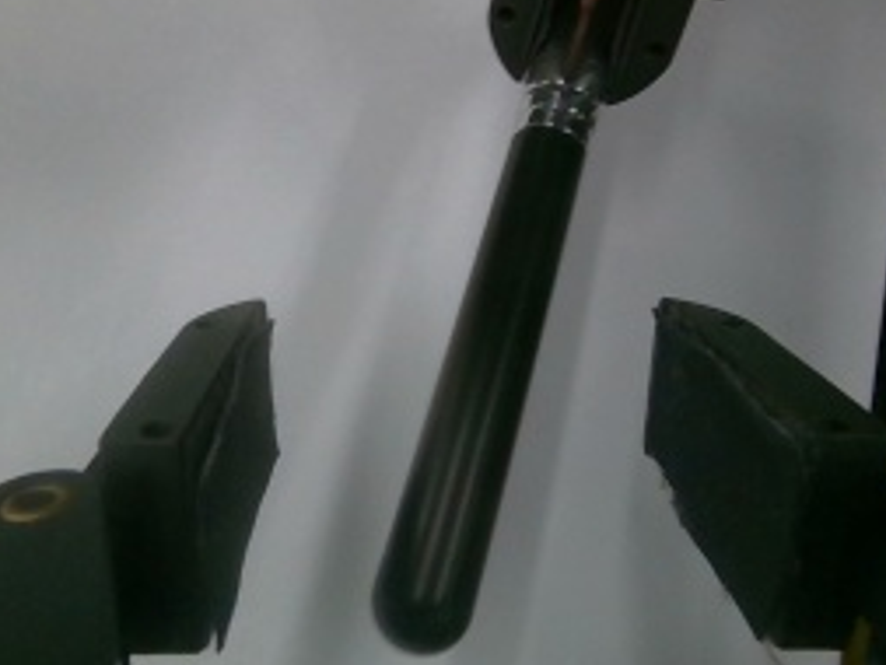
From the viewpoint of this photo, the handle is 91 mm away.
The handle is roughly 11 mm across.
